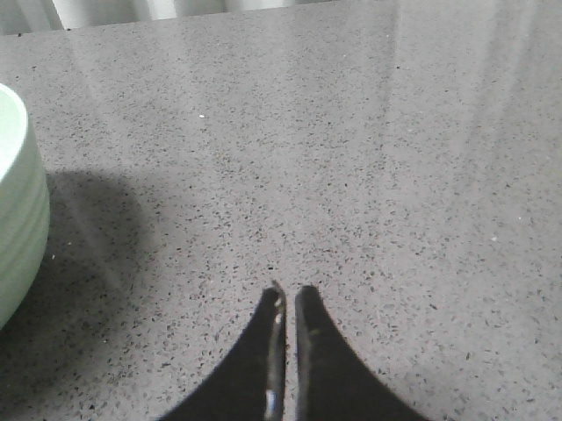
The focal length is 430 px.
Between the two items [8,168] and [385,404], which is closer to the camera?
[385,404]

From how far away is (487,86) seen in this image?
38.0cm

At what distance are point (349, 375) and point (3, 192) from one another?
15.9 centimetres

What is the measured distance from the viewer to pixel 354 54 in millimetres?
448

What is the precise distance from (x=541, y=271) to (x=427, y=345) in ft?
0.266

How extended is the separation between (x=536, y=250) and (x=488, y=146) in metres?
0.099

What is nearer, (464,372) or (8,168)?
(8,168)

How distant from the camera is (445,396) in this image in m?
0.190

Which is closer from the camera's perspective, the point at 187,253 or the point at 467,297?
the point at 467,297

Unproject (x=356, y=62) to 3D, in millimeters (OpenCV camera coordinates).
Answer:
(73, -140, 434)

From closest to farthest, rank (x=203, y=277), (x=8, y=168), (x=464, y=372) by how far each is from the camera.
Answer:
(x=8, y=168)
(x=464, y=372)
(x=203, y=277)

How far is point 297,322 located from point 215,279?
16.2cm

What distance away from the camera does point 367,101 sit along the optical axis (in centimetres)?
37.8

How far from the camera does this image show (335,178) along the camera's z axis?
0.998 feet

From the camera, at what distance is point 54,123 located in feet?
1.282

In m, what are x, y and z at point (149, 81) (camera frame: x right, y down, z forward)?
(-0.137, -0.122, 0.439)

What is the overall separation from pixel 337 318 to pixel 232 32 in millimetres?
406

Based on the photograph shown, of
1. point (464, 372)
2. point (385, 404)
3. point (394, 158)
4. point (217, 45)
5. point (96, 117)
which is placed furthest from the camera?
point (217, 45)

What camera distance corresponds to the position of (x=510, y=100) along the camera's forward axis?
1.182ft

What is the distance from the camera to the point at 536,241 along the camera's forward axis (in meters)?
0.250

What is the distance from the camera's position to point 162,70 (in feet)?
1.491

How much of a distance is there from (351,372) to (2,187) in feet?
0.517

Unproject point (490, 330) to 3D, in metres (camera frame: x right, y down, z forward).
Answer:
(0.100, 0.063, 0.211)
